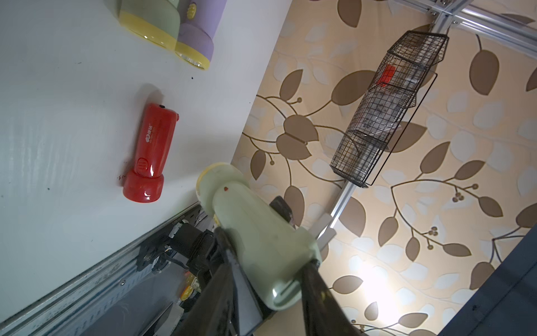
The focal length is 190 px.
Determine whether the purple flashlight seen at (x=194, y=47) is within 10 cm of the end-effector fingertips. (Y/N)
N.
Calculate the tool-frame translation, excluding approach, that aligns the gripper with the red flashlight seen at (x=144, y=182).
Left: 16.2 cm / down: 3.9 cm.
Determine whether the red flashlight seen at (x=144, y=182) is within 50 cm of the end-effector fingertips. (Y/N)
Y.
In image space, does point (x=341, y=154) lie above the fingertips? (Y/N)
Y.
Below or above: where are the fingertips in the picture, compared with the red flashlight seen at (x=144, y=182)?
Below.
